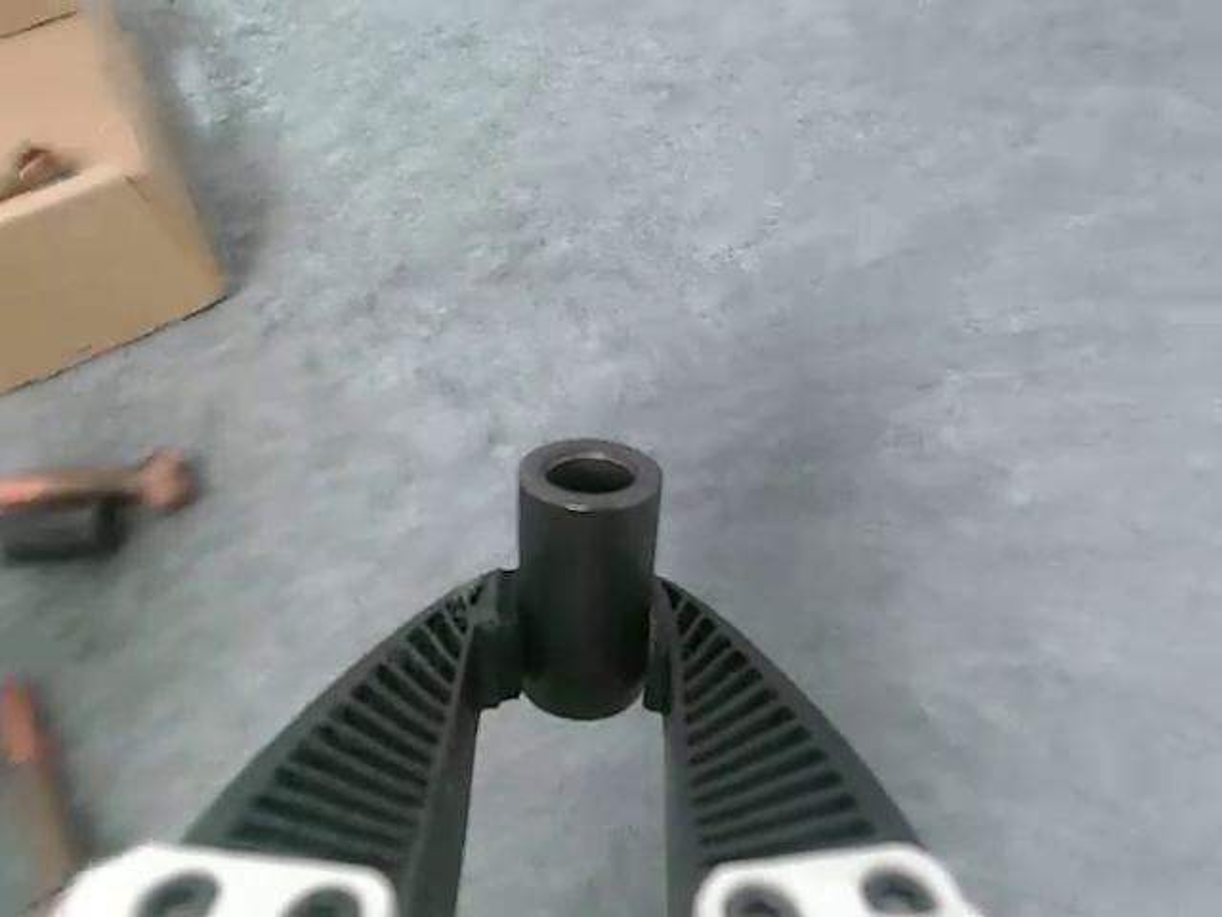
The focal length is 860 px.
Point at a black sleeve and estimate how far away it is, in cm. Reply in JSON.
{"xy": [589, 545], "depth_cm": 11.5}
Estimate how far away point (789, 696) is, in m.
0.102
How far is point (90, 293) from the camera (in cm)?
27.9
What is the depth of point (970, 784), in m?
0.241
